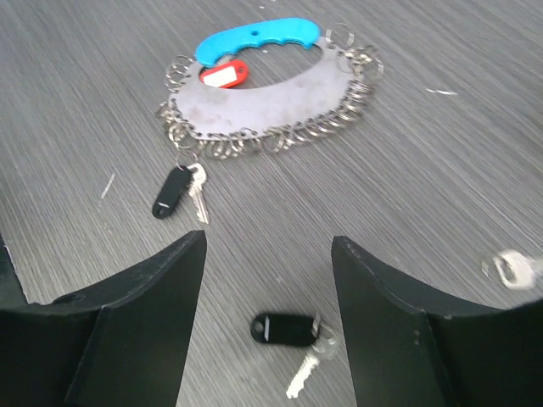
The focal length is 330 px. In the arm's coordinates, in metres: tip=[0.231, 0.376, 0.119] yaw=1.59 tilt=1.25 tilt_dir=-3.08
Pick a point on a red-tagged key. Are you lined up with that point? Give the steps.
Red-tagged key: pixel (226, 75)
Where the gripper would land if lowered vertically: (286, 277)
Offset right in the picture ≈ -0.051 m
Offset up in the picture ≈ 0.177 m
Picture right, in the arm's axes = (cos(yaw), sin(yaw)) = (cos(1.59), sin(1.59)) = (-0.019, 1.000)
Picture up, in the arm's axes = (-sin(yaw), cos(yaw)) = (-1.000, -0.019)
Move = offset right × picture right + offset up × picture up = -0.051 × (-0.019, 1.000) + 0.177 × (-1.000, -0.019) = (-0.176, -0.054) m
New position = tip + move = (0.231, 0.376) + (-0.176, -0.054) = (0.055, 0.322) m
Length of the move = √((-0.176)² + (-0.054)²) = 0.184 m
Lined up (within 0.02 m)? 0.184 ≥ 0.02, so no
